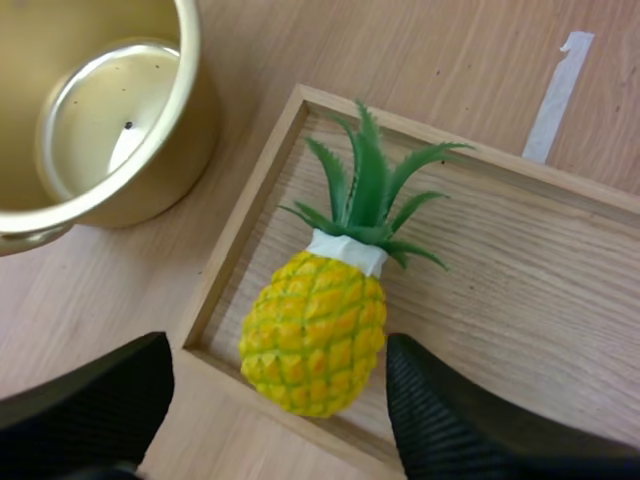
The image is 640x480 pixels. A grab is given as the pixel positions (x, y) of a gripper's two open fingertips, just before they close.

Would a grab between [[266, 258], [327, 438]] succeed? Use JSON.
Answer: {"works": true}

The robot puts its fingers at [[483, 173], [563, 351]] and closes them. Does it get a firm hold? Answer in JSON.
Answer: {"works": false, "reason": "misses"}

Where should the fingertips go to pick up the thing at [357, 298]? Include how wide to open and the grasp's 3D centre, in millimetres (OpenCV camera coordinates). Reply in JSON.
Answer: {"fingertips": [[264, 255], [415, 297]], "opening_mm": 71, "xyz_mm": [6, 14, 174]}

